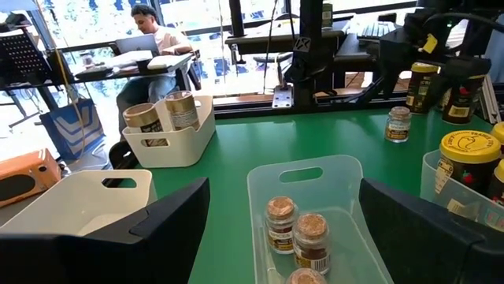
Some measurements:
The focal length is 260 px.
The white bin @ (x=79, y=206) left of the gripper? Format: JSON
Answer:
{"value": true}
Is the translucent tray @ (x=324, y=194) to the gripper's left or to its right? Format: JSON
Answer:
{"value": "right"}
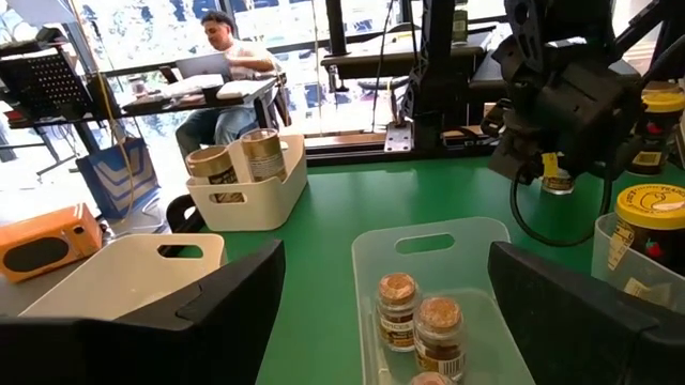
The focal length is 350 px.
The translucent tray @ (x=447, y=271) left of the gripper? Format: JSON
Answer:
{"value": false}
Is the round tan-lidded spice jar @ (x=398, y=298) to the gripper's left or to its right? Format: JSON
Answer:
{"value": "right"}
